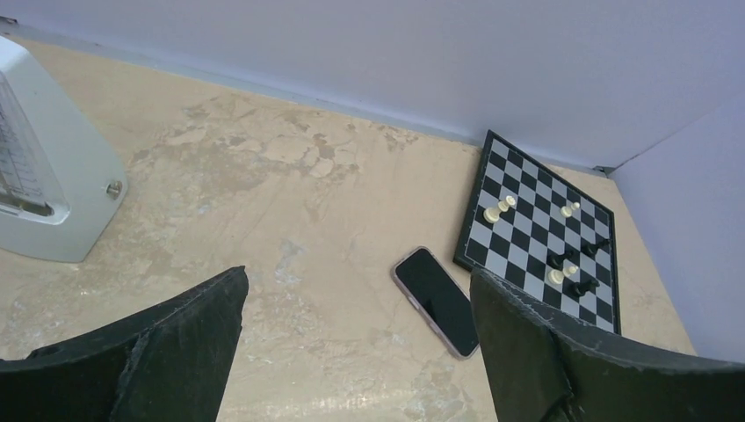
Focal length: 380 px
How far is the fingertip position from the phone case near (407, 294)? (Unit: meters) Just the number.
0.359
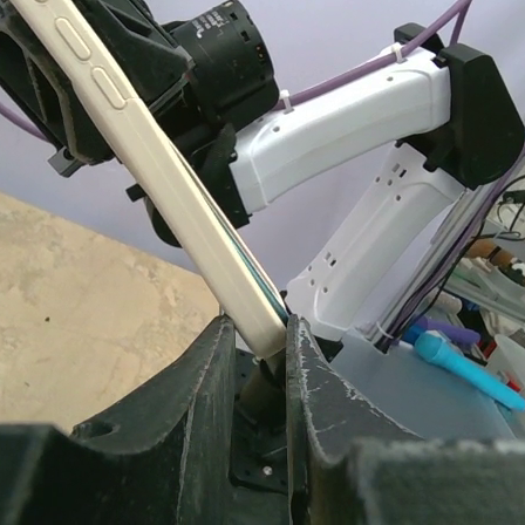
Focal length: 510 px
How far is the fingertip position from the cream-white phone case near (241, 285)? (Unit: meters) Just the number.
0.020
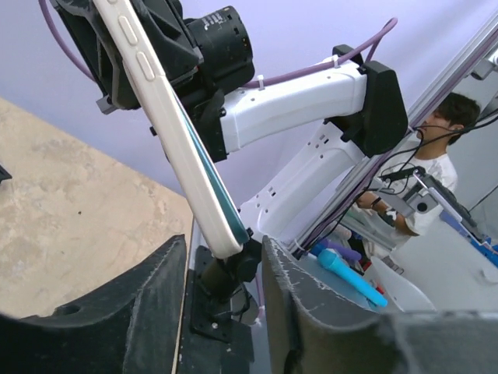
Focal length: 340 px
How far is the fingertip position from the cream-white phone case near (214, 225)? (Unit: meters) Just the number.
0.020
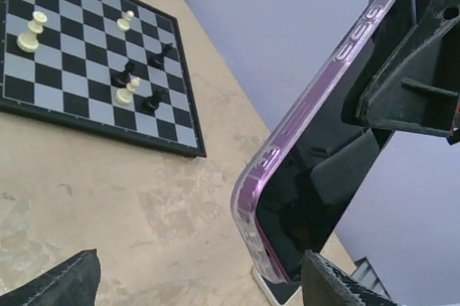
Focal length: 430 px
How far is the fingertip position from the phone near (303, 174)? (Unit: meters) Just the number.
0.061
